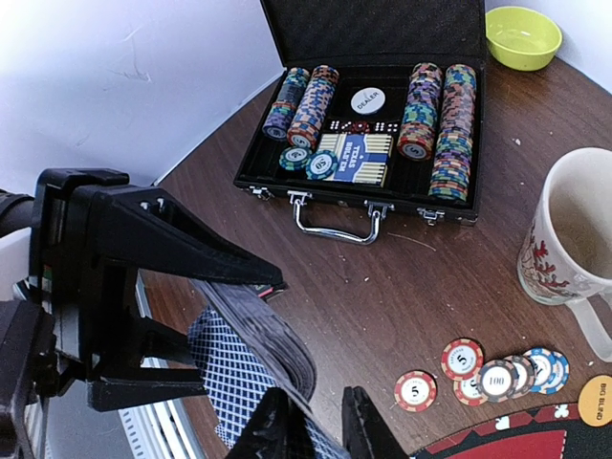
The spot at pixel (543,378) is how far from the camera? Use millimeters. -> 215 millimeters.
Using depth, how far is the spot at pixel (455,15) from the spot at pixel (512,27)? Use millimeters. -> 120 millimeters.
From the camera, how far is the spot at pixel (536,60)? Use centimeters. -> 29.8 centimeters.
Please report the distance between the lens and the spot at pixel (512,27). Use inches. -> 13.3 inches.
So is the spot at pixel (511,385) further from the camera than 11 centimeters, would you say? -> Yes.
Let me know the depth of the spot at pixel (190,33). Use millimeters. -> 442 millimeters.
